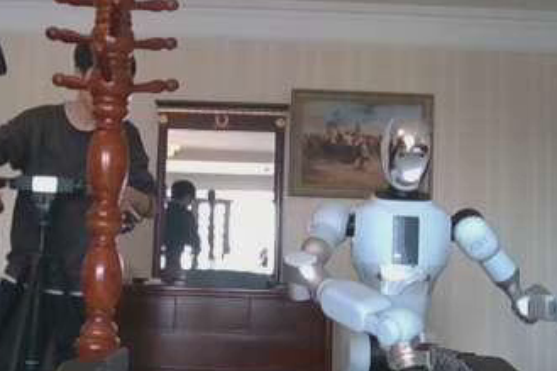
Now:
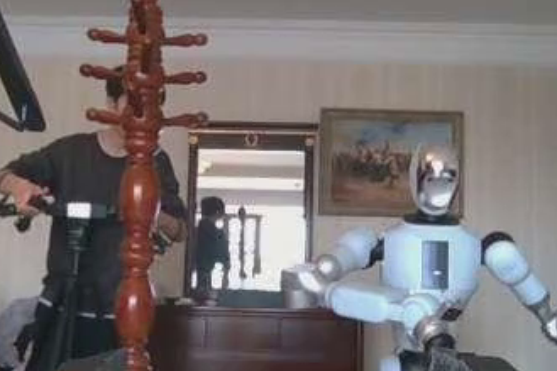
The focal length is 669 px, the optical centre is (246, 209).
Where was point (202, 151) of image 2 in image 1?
[172, 132]
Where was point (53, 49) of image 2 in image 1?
[21, 24]
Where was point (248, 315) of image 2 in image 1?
[217, 296]
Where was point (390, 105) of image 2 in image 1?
[361, 87]
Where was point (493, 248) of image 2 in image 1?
[463, 223]
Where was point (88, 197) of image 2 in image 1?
[55, 170]
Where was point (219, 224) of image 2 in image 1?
[189, 208]
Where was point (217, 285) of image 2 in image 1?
[186, 266]
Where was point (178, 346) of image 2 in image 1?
[148, 327]
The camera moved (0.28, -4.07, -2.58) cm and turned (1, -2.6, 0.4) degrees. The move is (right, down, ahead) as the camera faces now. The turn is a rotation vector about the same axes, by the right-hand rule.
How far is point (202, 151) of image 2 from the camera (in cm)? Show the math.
Match in image 1: (172, 132)
Lens distortion: small
With the camera's turn undone = (172, 132) rotated by (-1, 2.6, -0.4) degrees = (202, 145)
Shift in y = 145 - 151 = -6 px, too small to triangulate
Estimated depth ≈ 379.0 cm
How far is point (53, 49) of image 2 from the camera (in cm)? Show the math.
Match in image 1: (21, 24)
Lens distortion: small
With the camera's turn undone = (21, 24) rotated by (-1, 2.6, -0.4) degrees = (54, 40)
Shift in y = 40 - 49 = -9 px, too small to triangulate
Estimated depth ≈ 393.5 cm
